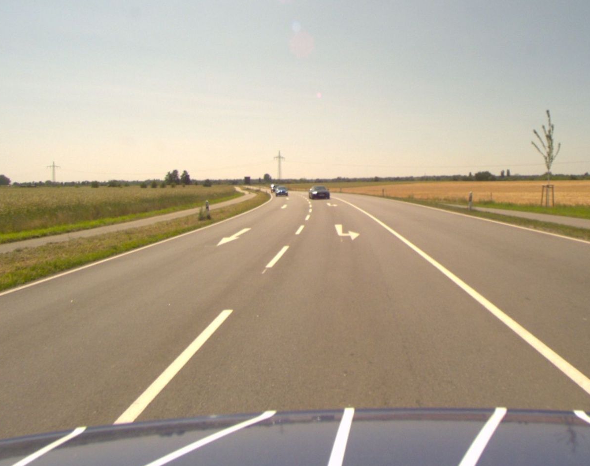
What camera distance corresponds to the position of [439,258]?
31.4 feet

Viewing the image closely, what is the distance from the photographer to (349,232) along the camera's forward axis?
15.5 meters

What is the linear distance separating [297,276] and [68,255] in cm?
753

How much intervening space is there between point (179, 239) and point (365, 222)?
25.2 feet

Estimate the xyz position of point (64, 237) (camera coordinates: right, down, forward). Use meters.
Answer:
(-9.36, 0.05, 20.18)

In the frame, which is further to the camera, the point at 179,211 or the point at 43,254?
the point at 179,211

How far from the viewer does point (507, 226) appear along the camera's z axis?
50.5 feet

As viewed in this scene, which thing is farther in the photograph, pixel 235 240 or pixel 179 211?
pixel 179 211

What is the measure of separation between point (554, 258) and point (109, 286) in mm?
8671

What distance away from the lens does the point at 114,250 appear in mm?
12721

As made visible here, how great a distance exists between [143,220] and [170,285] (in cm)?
2015

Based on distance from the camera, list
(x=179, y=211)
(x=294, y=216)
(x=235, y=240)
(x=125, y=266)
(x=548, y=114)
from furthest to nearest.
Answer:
(x=179, y=211)
(x=548, y=114)
(x=294, y=216)
(x=235, y=240)
(x=125, y=266)

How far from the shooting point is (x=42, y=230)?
22008mm

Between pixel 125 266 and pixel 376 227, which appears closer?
pixel 125 266

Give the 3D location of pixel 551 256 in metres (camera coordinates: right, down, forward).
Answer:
(5.54, 0.51, 9.09)

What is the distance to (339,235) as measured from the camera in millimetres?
14592

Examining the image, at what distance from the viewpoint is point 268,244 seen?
13.4 meters

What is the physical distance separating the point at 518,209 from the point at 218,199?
32.1 metres

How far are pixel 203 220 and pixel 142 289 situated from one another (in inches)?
565

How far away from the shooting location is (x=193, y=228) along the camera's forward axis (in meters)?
18.9

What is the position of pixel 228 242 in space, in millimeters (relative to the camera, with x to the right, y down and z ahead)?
(-1931, 221, 14489)

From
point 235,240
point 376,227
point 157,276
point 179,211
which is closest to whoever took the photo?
point 157,276

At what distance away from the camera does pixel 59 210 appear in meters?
24.3
